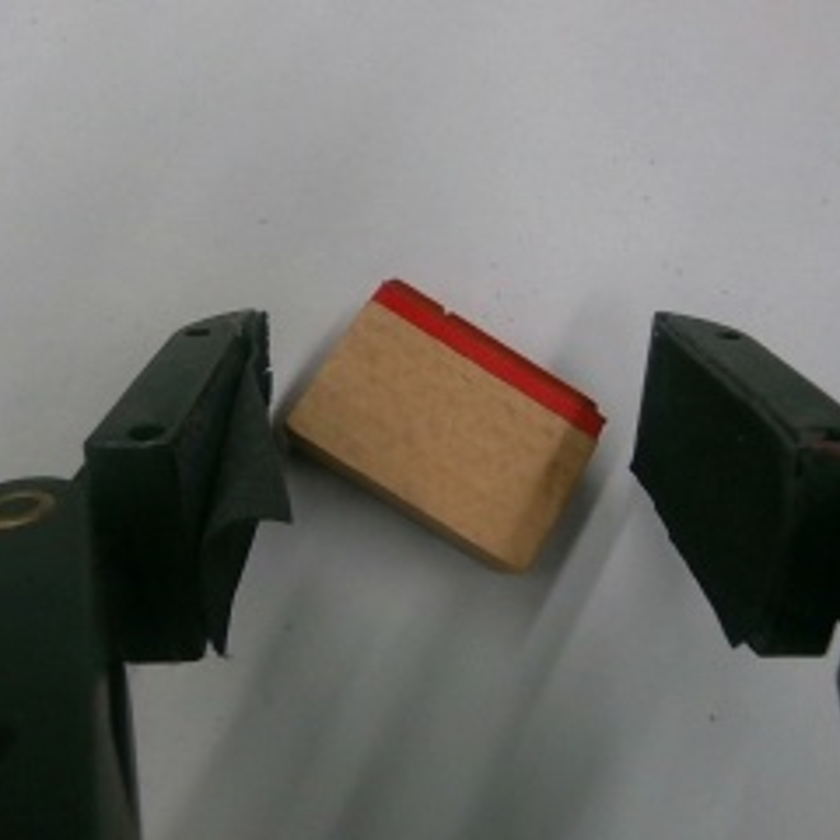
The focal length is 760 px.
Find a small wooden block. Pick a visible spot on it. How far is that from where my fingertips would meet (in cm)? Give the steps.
Where the fingertips would meet: pixel (450, 387), depth: about 10.8 cm
Small wooden block: pixel (428, 411), depth: about 9.6 cm
Ahead = object depth - fingertip depth = 9.6 - 10.8 = -1.2 cm
Right of the fingertips: about -0.3 cm
Down from the fingertips: about 0.3 cm
Distance = sqrt(ahead^2 + right^2 + down^2) = sqrt((-1.2)^2 + (-0.3)^2 + 0.3^2) = 1.3 cm
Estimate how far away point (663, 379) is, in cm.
9.5
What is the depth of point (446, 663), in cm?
10.5
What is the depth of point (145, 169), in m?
0.113
